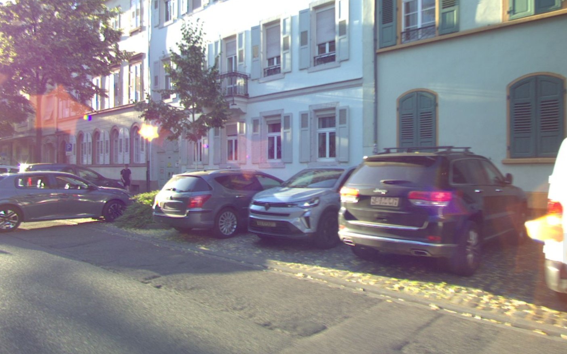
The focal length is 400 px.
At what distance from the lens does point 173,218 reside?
8.39 m

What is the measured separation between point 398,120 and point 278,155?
18.2ft

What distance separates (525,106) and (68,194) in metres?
12.2

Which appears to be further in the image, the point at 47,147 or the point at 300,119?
the point at 47,147

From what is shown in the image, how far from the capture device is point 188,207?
27.3ft

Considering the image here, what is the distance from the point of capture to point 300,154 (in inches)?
604

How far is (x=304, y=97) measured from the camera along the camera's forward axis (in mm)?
15229

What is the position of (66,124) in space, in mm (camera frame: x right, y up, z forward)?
(-16534, 3930, 31094)

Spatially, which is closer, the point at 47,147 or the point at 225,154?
the point at 225,154

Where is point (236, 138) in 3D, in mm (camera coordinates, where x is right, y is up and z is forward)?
(-2119, 1702, 18270)

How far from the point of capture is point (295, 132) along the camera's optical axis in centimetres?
1556

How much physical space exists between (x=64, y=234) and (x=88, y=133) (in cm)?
2119

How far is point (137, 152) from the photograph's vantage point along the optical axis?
978 inches

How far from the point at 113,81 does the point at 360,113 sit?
60.9 feet

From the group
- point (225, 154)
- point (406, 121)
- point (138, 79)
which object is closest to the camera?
point (406, 121)

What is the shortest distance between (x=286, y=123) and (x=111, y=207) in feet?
23.6

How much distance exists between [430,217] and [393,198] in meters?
0.52

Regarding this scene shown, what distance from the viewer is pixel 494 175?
22.0 ft

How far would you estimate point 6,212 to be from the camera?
10091 mm

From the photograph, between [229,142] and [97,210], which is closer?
[97,210]

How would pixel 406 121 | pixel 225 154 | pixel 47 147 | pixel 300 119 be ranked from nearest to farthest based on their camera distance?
pixel 406 121 < pixel 300 119 < pixel 225 154 < pixel 47 147

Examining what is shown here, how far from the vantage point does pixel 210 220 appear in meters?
8.40

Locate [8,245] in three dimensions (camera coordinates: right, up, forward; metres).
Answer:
(-5.32, -1.28, 7.99)
